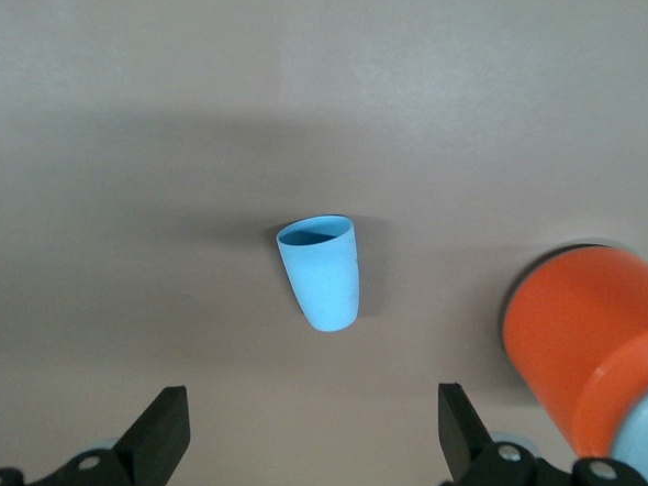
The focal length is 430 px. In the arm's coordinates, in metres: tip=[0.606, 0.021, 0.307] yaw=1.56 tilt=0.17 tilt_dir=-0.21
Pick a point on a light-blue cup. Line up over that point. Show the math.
Light-blue cup: pixel (311, 264)
Where the gripper would land: (338, 214)
Error right in the image ≈ -0.023 m
Error up in the image ≈ -0.031 m
Image right, in the arm's axes = (cos(yaw), sin(yaw)) = (cos(1.56), sin(1.56)) = (0.011, 1.000)
Image up, in the arm's axes = (-sin(yaw), cos(yaw)) = (-1.000, 0.011)
Move = error right × image right + error up × image up = -0.023 × (0.011, 1.000) + (-0.031) × (-1.000, 0.011) = (0.031, -0.023) m
Target = tip + move = (0.606, 0.021) + (0.031, -0.023) = (0.637, -0.002) m
Distance to move = √(0.031² + (-0.023)²) = 0.039 m
Lined up before the move (within 0.02 m)? 0.039 ≥ 0.02, so no
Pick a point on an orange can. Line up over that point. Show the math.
Orange can: pixel (596, 321)
Where the gripper would land: (338, 214)
Error right in the image ≈ 0.218 m
Error up in the image ≈ -0.064 m
Image right, in the arm's axes = (cos(yaw), sin(yaw)) = (cos(1.56), sin(1.56)) = (0.011, 1.000)
Image up, in the arm's axes = (-sin(yaw), cos(yaw)) = (-1.000, 0.011)
Move = error right × image right + error up × image up = 0.218 × (0.011, 1.000) + (-0.064) × (-1.000, 0.011) = (0.066, 0.217) m
Target = tip + move = (0.606, 0.021) + (0.066, 0.217) = (0.672, 0.238) m
Distance to move = √(0.066² + 0.217²) = 0.227 m
Lined up before the move (within 0.02 m)? 0.227 ≥ 0.02, so no
